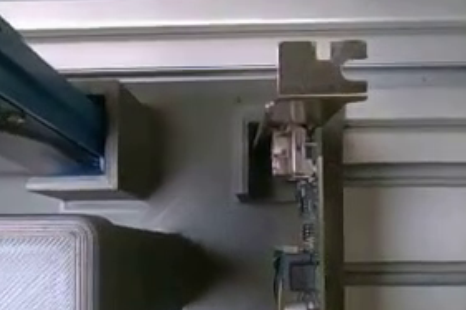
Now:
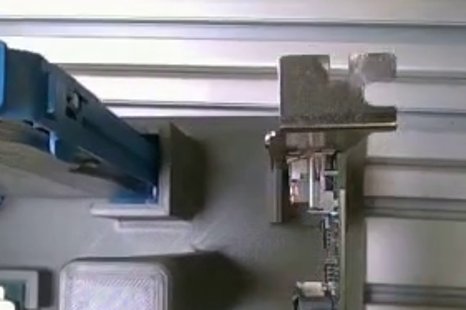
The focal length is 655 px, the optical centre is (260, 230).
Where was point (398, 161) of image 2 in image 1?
[376, 123]
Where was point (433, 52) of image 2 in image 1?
[402, 0]
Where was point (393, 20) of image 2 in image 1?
out of view
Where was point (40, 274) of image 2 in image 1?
out of view
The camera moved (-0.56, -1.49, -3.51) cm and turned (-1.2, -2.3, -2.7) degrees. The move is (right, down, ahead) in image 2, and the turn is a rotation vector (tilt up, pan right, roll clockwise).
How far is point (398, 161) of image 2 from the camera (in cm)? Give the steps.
Match in image 1: (376, 123)
Lens distortion: small
Without the rotation = (376, 123) rotated by (1.2, 2.3, 2.7) degrees = (409, 114)
Parallax in y = 114 - 161 = -47 px
Pixels from centre = 114 - 230 = -116 px
Depth = (focal length * move down - pixels from centre * move ahead) / parallax = (655 * (-1.49) - (-116) * (-3.51)) / (-47) = (-975.95 - 407.16) / (-47) = -1383.11 / (-47) = 29.4 cm
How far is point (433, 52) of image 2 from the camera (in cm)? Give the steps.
Match in image 1: (402, 0)
Lens distortion: small
Without the rotation = (402, 0) rotated by (1.2, 2.3, 2.7) degrees = (442, -10)
Parallax in y = -10 - 52 = -62 px
Pixels from centre = -10 - 230 = -240 px
Depth = (focal length * move down - pixels from centre * move ahead) / parallax = (655 * (-1.49) - (-240) * (-3.51)) / (-62) = (-975.95 - 842.4) / (-62) = -1818.35 / (-62) = 29.3 cm
